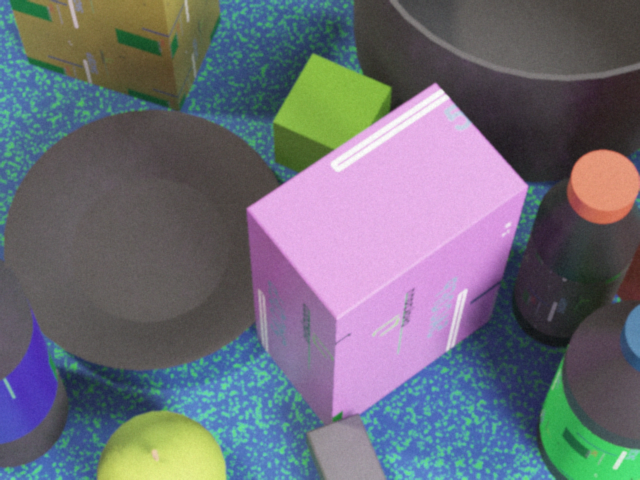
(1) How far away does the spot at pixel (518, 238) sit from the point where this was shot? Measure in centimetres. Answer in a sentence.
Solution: The range from the camera to the spot at pixel (518, 238) is 85.2 cm.
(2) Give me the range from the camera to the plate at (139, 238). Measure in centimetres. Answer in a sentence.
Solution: The camera is separated from the plate at (139, 238) by 84.6 cm.
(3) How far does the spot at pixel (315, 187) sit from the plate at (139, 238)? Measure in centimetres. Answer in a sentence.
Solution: From the plate at (139, 238) to the spot at pixel (315, 187) it is 18.7 cm.
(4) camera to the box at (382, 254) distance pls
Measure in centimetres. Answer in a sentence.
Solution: The distance between the lens and the box at (382, 254) is 67.4 cm.
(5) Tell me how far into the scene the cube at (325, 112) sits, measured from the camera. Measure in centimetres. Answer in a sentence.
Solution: In camera coordinates, the cube at (325, 112) has a depth of 83.0 cm.
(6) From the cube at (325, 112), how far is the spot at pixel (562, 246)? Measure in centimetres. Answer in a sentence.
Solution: The estimated distance from the spot at pixel (562, 246) to the cube at (325, 112) is 16.3 cm.
